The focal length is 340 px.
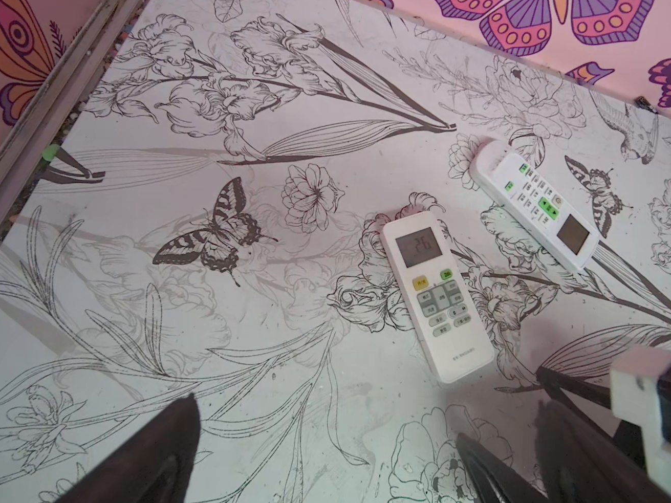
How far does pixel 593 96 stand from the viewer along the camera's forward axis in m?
0.420

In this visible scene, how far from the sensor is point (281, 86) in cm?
34.2

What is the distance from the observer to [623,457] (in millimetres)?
68

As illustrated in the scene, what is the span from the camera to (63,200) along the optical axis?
279 millimetres

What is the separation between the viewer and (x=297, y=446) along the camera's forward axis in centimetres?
25.8

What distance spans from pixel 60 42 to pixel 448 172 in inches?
16.05

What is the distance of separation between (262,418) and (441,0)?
0.470m

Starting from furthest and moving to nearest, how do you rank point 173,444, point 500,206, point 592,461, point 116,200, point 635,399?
point 500,206, point 116,200, point 635,399, point 173,444, point 592,461

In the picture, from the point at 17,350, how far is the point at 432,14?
1.686 feet

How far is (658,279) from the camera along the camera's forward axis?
35.2cm

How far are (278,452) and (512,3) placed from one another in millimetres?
506

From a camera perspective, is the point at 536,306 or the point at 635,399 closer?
the point at 635,399

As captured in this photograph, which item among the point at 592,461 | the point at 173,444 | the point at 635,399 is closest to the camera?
the point at 592,461

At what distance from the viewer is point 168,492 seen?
9.1cm

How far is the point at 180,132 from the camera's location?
0.311 metres

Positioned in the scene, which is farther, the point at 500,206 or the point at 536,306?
the point at 500,206

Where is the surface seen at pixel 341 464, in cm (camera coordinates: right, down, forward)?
(0.6, 14.1, 25.9)

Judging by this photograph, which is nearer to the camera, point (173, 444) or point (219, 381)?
point (173, 444)

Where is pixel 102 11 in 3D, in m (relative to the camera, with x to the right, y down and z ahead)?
(-0.254, -0.248, 0.384)

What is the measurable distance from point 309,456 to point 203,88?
12.05 inches

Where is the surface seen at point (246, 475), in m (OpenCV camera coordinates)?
(-0.058, 0.139, 0.249)

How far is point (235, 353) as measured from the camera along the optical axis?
269 mm

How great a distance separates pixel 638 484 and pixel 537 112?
434mm
